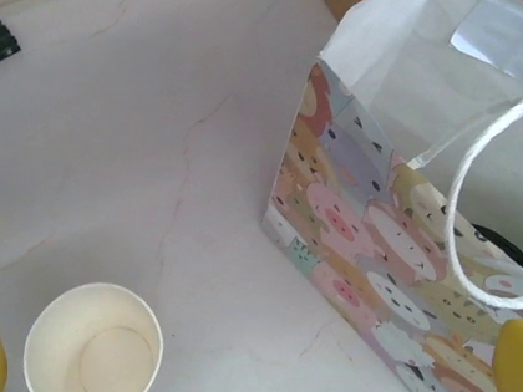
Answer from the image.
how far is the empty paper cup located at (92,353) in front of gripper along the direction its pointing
23.0 cm or so.
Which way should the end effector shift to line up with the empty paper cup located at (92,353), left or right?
Pretty sure it's left.
